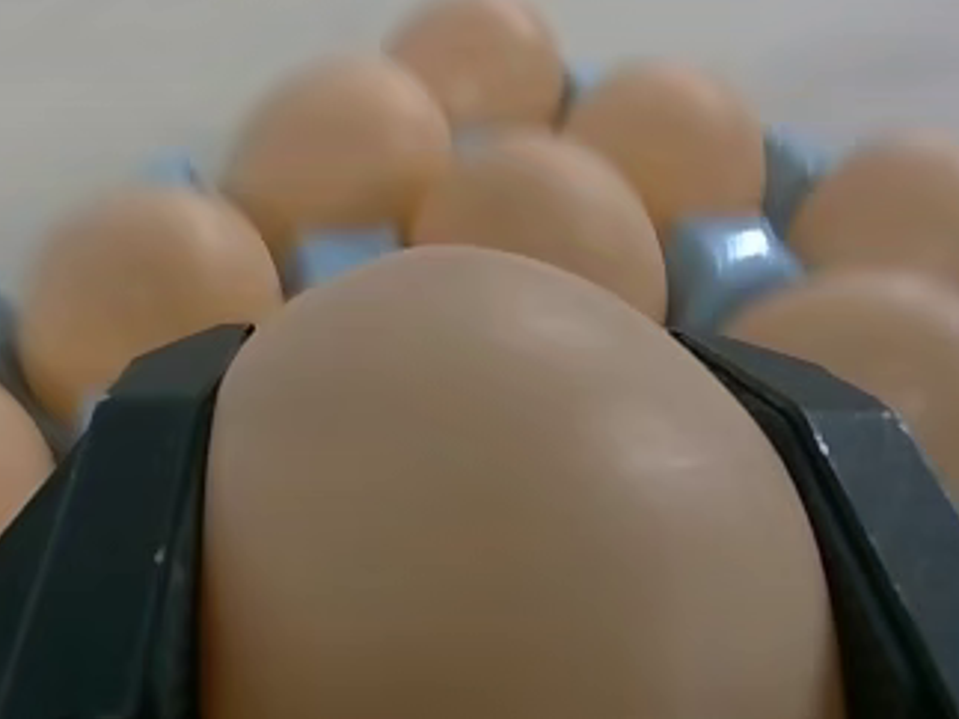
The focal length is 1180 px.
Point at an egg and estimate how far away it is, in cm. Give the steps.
Location: (521, 675)
Endpoints: (203, 623), (829, 623)
Apparent size = 829 - 203 = 626 px
Physical size ≈ 3.6 cm
Distance from the camera = focal length · physical size / apparent size = 1180 · 3.6 / 626 = 6.8 cm
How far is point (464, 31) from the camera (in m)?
0.247
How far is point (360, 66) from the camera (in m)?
0.221
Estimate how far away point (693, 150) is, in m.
0.218
